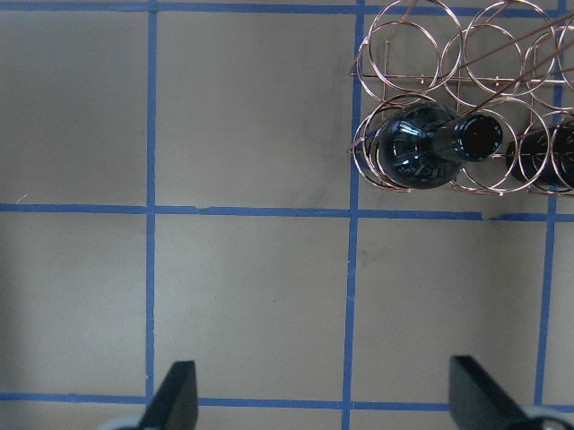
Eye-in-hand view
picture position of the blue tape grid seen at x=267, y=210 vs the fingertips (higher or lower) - Higher.
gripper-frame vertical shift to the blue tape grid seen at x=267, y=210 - Up: 31mm.
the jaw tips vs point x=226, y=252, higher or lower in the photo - Lower.
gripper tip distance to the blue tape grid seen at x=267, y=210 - 349mm.
